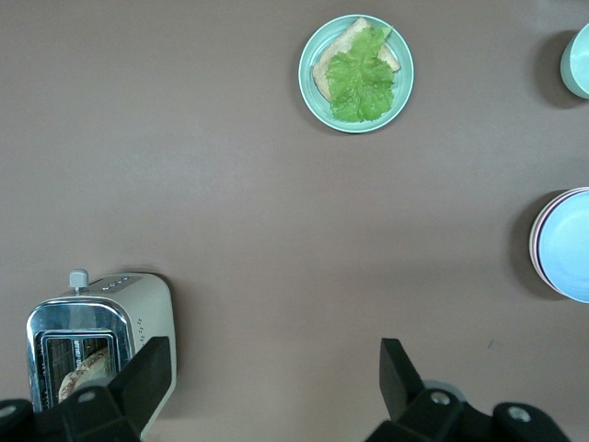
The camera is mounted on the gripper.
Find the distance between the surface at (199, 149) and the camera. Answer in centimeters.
65.1 cm.

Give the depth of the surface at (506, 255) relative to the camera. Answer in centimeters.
66.6 cm.

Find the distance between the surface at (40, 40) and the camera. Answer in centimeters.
63.4 cm.

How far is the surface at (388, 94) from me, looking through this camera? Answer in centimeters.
62.3 cm.

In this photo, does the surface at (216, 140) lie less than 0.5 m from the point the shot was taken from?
Nope.

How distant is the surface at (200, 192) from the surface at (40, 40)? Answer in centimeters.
39.2 cm.

